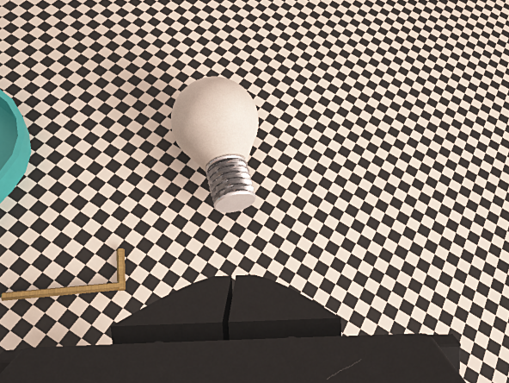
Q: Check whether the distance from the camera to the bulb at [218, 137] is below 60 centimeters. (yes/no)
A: yes
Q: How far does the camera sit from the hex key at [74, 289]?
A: ~25.7 centimeters
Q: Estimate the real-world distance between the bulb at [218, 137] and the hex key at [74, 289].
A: ~11.5 centimeters
